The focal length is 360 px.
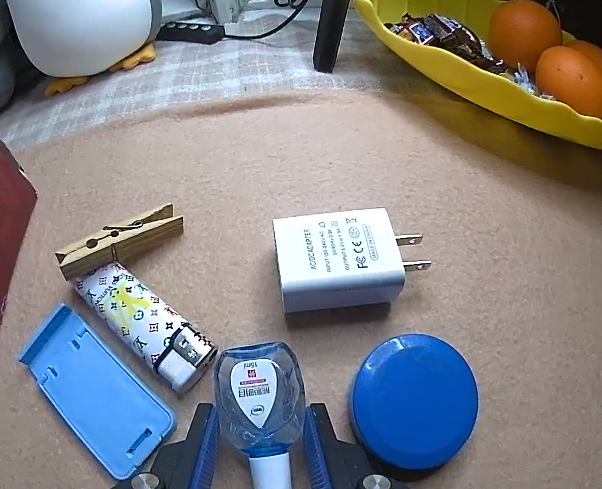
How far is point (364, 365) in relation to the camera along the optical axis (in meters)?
0.12

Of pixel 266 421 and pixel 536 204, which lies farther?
pixel 536 204

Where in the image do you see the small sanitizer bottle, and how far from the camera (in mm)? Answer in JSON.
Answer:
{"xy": [260, 404], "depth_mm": 102}

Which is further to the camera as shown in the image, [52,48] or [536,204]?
[52,48]

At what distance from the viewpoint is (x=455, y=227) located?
0.17 metres

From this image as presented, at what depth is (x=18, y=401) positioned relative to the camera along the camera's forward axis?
119 mm

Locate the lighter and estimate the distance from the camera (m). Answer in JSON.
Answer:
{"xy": [140, 318], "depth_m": 0.133}

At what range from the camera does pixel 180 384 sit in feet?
0.40

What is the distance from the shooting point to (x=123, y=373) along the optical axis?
0.418 feet

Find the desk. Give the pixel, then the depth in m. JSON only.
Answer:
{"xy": [524, 383], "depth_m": 0.132}

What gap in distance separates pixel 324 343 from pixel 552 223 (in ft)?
0.52

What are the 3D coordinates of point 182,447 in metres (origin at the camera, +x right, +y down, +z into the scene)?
(-0.031, 0.054, 0.083)

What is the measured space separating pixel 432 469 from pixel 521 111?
0.657 ft

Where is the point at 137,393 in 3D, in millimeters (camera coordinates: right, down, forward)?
(-64, 56, 123)

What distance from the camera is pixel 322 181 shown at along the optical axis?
18.5cm

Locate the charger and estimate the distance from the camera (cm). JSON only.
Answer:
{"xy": [338, 259], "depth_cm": 13.4}

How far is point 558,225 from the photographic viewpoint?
0.591 feet

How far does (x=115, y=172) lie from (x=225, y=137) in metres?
0.07

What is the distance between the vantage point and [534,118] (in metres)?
0.18

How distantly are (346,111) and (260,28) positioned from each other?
0.496ft

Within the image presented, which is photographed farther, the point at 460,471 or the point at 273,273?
the point at 273,273
